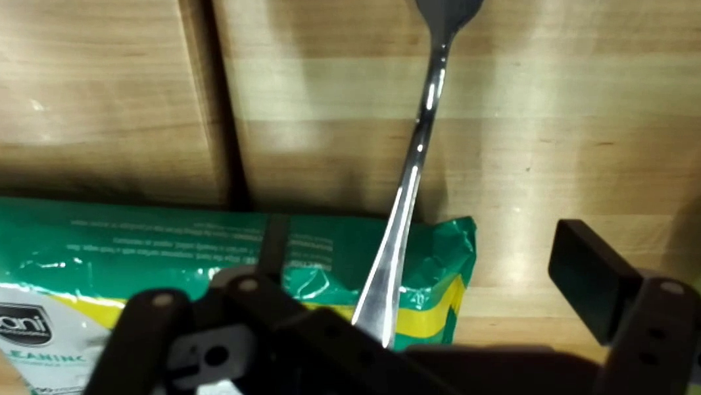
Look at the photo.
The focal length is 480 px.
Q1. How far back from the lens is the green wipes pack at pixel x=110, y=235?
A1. ~0.191 m.

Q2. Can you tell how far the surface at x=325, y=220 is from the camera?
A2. ~0.213 m.

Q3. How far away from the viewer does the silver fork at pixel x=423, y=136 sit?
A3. ~0.165 m.

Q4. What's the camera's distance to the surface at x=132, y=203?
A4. ~0.221 m.

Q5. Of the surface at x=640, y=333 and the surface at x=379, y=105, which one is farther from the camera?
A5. The surface at x=379, y=105.

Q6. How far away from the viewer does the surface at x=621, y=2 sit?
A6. ~0.163 m.

